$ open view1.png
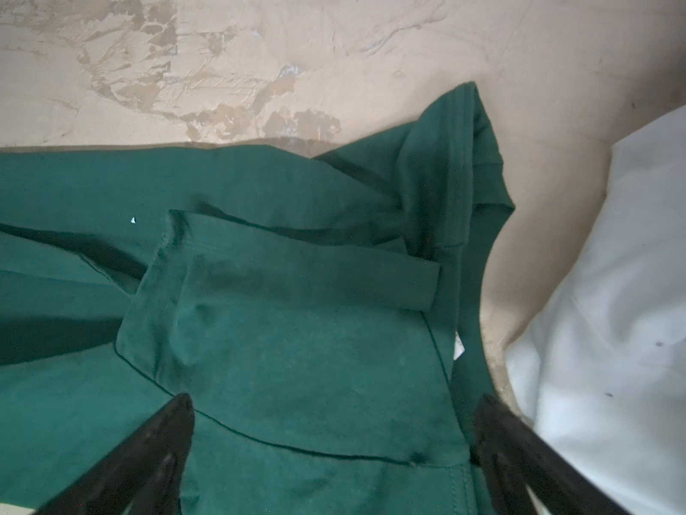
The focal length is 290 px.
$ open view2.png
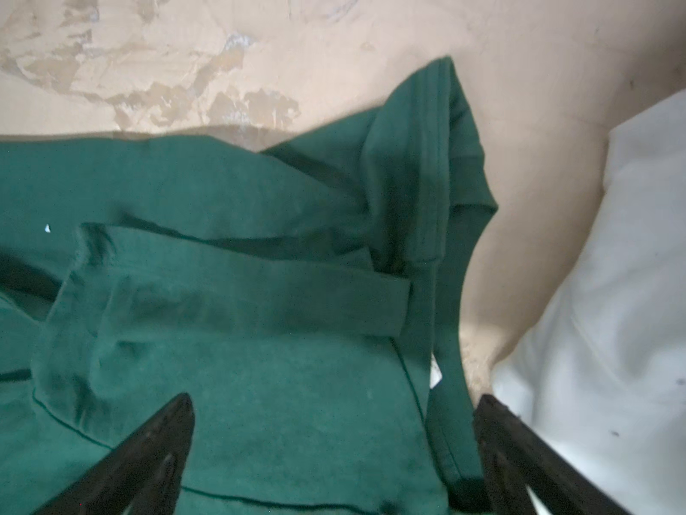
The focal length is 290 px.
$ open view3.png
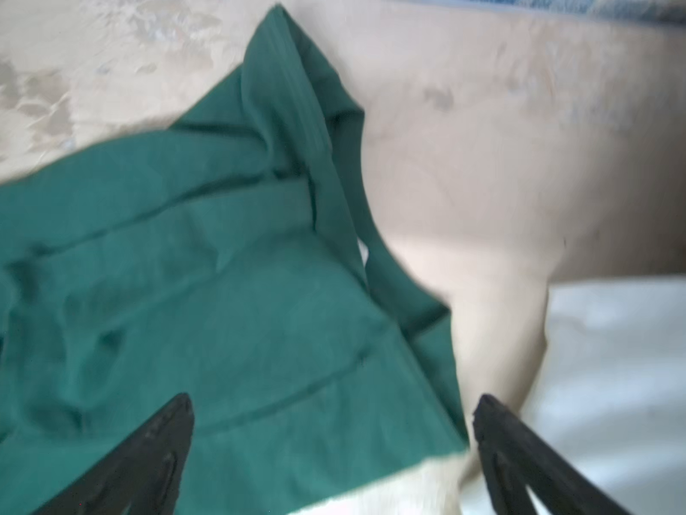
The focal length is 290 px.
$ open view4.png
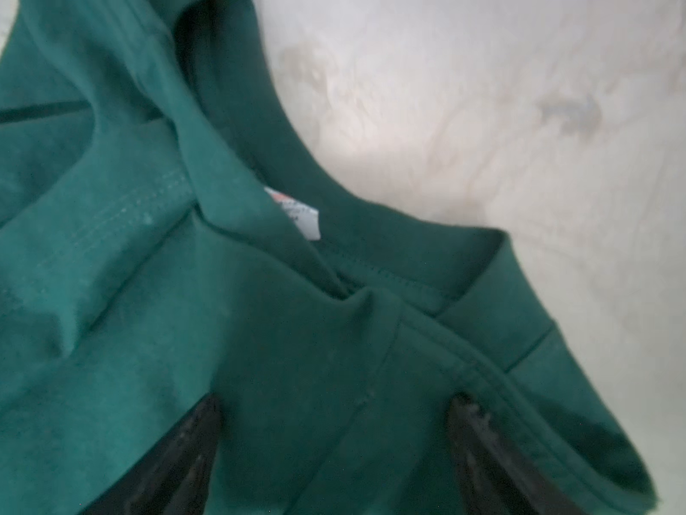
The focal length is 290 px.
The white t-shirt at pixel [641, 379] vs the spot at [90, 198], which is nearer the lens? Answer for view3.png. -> The white t-shirt at pixel [641, 379]
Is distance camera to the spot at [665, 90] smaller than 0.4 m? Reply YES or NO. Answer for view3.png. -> YES
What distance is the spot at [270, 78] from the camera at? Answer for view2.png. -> 0.185 m
